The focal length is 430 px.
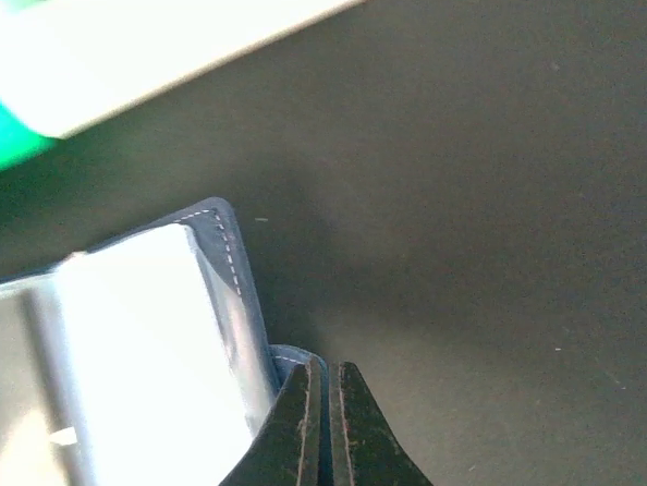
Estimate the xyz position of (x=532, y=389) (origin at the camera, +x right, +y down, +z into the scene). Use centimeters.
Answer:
(6.9, 4.9, 14.3)

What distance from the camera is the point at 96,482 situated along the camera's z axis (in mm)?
139

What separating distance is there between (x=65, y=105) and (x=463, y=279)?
13.1 cm

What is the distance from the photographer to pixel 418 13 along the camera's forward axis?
0.147m

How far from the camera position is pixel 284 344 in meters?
0.146

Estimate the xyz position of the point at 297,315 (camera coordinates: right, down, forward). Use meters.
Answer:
(-0.009, 0.025, 0.146)

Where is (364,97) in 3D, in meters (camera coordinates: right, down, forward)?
(0.014, -0.050, 0.147)

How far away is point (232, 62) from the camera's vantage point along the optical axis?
0.486 ft

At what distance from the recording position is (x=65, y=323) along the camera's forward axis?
14.1 centimetres

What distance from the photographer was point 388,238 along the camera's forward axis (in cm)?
14.6

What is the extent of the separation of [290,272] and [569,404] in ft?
0.337

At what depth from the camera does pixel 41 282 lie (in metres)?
0.143

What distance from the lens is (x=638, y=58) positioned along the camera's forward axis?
144 millimetres

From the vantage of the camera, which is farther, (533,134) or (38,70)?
(533,134)

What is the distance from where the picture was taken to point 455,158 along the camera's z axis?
0.145 meters

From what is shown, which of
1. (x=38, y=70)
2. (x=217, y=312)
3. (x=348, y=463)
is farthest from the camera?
(x=217, y=312)

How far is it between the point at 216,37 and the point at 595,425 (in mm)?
169

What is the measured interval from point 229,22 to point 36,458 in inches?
6.05

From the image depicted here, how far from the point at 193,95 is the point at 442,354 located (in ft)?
0.408

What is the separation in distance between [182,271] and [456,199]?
0.305 ft

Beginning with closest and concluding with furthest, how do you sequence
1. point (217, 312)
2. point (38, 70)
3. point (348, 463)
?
point (348, 463), point (38, 70), point (217, 312)

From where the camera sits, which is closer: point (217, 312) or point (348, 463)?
point (348, 463)

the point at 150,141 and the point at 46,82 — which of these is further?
the point at 150,141
